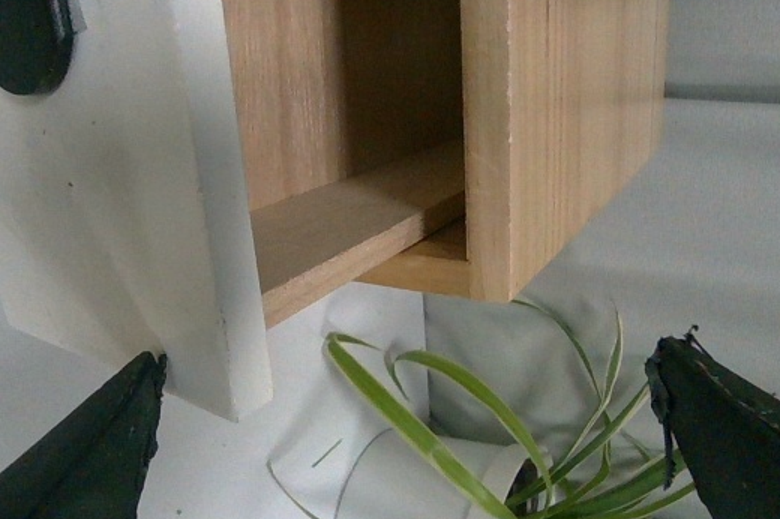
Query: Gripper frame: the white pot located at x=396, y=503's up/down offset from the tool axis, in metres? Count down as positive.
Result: +0.330
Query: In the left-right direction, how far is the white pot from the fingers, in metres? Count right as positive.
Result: +0.037
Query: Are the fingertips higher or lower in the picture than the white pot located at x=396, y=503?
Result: higher
